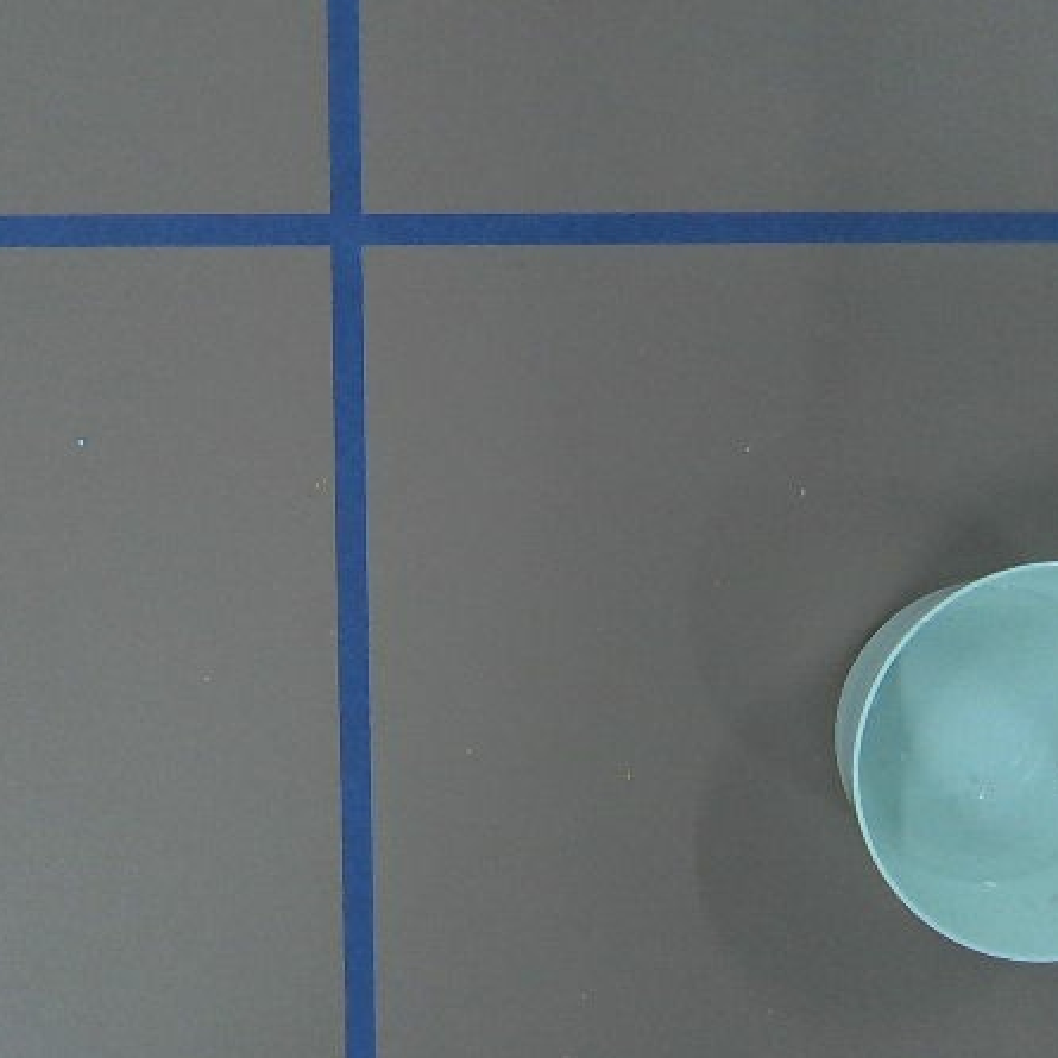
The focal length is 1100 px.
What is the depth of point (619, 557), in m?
0.363
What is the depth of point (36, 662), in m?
0.360
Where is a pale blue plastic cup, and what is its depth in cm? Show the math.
Location: (1023, 712)
Edges: (1019, 567), (1019, 959)
Apparent span = 959 - 567 = 392 px
True span: about 12.3 cm
Distance = focal length * true span / apparent span = 1100 * 12.3 / 392 = 34.5 cm
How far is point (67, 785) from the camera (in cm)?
36.4
